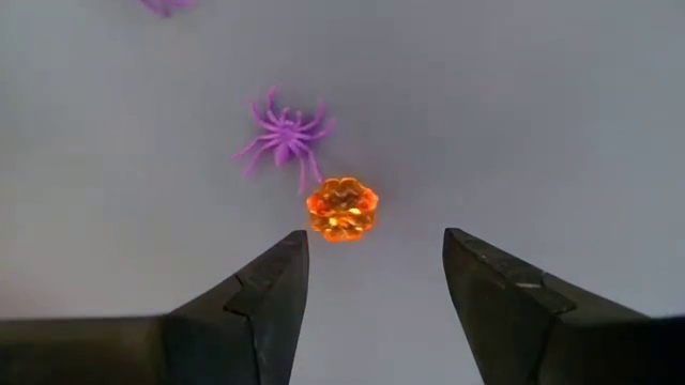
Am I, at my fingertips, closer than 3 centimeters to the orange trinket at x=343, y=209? yes
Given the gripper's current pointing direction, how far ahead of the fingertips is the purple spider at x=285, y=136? approximately 0.016 meters
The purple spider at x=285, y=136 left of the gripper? yes
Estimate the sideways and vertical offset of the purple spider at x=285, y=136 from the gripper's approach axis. left 0.028 meters, then up 0.033 meters
